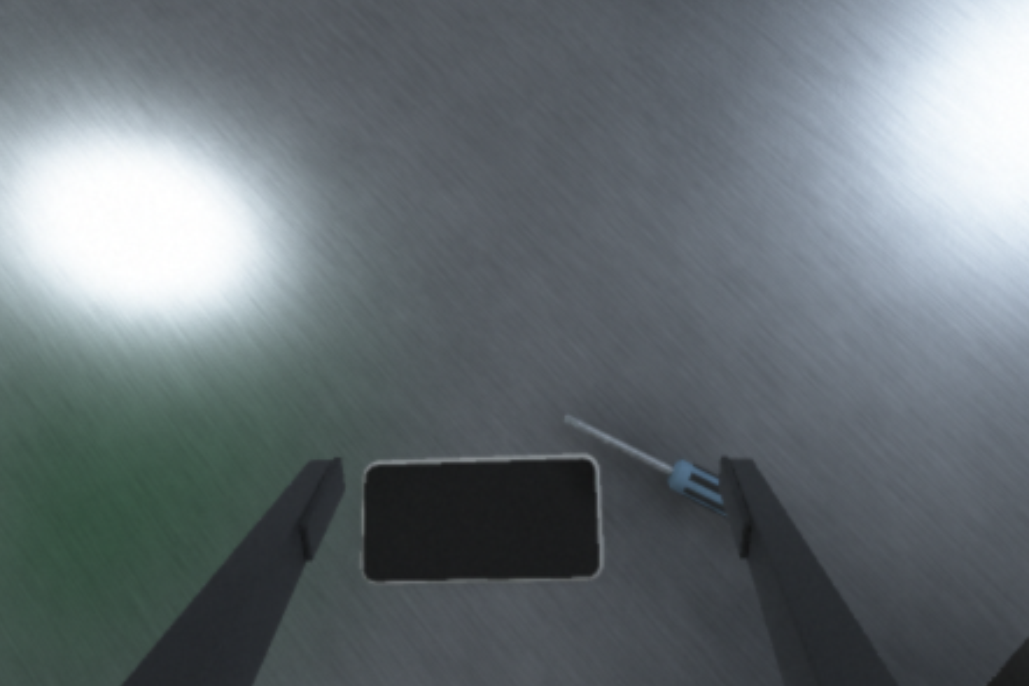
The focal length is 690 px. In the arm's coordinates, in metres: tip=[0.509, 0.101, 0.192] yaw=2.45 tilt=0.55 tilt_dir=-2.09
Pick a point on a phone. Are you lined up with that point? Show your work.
Phone: pixel (481, 519)
Where the gripper would land: (597, 424)
Offset right in the picture ~ -0.074 m
Offset up in the picture ~ -0.059 m
Picture right, in the arm's axes = (cos(yaw), sin(yaw)) = (cos(2.45), sin(2.45)) = (-0.770, 0.638)
Picture up, in the arm's axes = (-sin(yaw), cos(yaw)) = (-0.638, -0.770)
Move = offset right * picture right + offset up * picture up = -0.074 * (-0.770, 0.638) + (-0.059) * (-0.638, -0.770) = (0.095, -0.002) m
Target = tip + move = (0.509, 0.101) + (0.095, -0.002) = (0.604, 0.099) m
Distance to move = sqrt(0.095**2 + (-0.002)**2) = 0.095 m
Lined up (within 0.02 m)? 0.095 >= 0.02, so no
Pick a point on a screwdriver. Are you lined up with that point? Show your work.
Screwdriver: pixel (680, 474)
Where the gripper would land: (597, 424)
Offset right in the picture ~ 0.051 m
Offset up in the picture ~ -0.029 m
Picture right, in the arm's axes = (cos(yaw), sin(yaw)) = (cos(2.45), sin(2.45)) = (-0.770, 0.638)
Picture up, in the arm's axes = (-sin(yaw), cos(yaw)) = (-0.638, -0.770)
Move = offset right * picture right + offset up * picture up = 0.051 * (-0.770, 0.638) + (-0.029) * (-0.638, -0.770) = (-0.021, 0.055) m
Target = tip + move = (0.509, 0.101) + (-0.021, 0.055) = (0.488, 0.156) m
Distance to move = sqrt((-0.021)**2 + 0.055**2) = 0.059 m
Lined up (within 0.02 m)? 0.059 >= 0.02, so no
